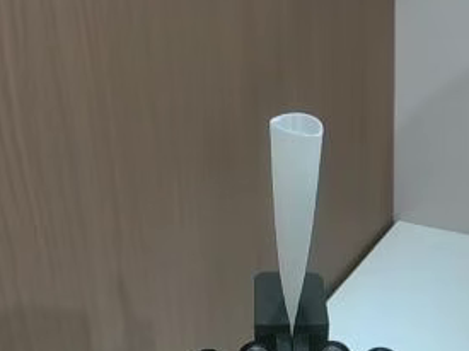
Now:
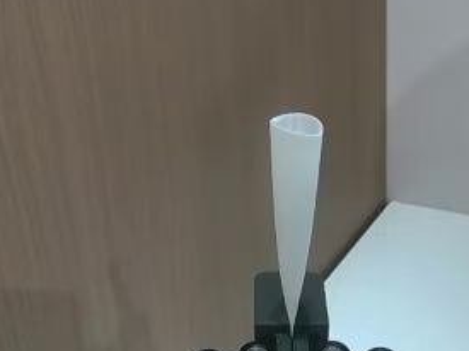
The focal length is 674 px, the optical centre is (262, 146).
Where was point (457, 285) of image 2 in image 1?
[460, 303]
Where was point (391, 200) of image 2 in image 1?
[398, 219]
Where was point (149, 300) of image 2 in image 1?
[156, 311]
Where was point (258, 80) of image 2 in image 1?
[266, 101]
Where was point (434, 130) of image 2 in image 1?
[439, 150]
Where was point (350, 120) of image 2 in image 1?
[356, 139]
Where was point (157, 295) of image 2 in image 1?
[164, 307]
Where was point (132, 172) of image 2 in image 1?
[142, 188]
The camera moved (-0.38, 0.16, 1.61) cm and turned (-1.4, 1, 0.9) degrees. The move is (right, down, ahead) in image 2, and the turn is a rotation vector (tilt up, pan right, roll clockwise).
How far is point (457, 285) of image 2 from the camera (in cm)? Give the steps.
Same point in image 1: (460, 303)
Lens distortion: small
Corrected for the turn = (460, 303) rotated by (1.4, -1, -0.9) degrees = (449, 282)
Disparity in x = 449 - 457 = -8 px, too small to triangulate
Depth by eye ≈ 62.7 cm
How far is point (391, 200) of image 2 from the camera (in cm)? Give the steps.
Same point in image 1: (398, 219)
Lens distortion: small
Corrected for the turn = (398, 219) rotated by (1.4, -1, -0.9) degrees = (386, 200)
Disparity in x = 386 - 391 = -5 px, too small to triangulate
Depth by eye ≈ 78.2 cm
